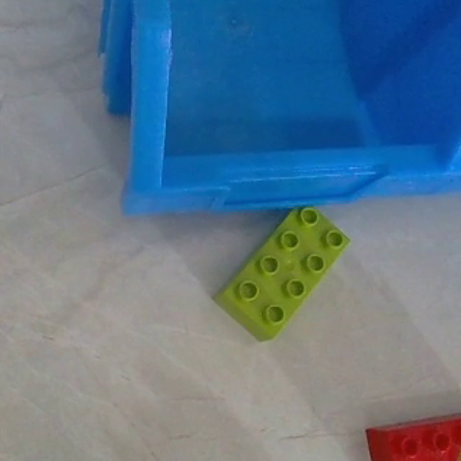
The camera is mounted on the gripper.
Does moving the lime green lego near 262,297 a short way to the right in the image take it farther from the red lego near 413,455? -> no
If the photo were read like a map with north at the top, which of the red lego near 413,455 or the lime green lego near 262,297 would be further north? -> the lime green lego
Poking the red lego near 413,455 so it moves away from the image's vertical centre line: right or left side? -> left
